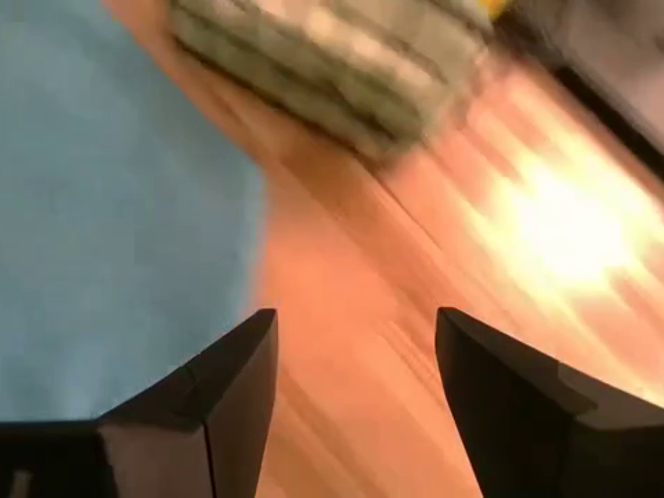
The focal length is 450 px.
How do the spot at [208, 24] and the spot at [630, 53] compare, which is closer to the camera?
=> The spot at [208, 24]
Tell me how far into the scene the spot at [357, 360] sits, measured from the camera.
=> 232 mm
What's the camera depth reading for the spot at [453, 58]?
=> 250 mm
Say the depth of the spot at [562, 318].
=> 289 mm
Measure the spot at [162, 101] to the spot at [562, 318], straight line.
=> 283 mm
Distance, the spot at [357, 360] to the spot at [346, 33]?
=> 173 mm
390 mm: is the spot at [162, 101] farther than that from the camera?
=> No
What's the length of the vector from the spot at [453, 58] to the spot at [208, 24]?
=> 139 mm
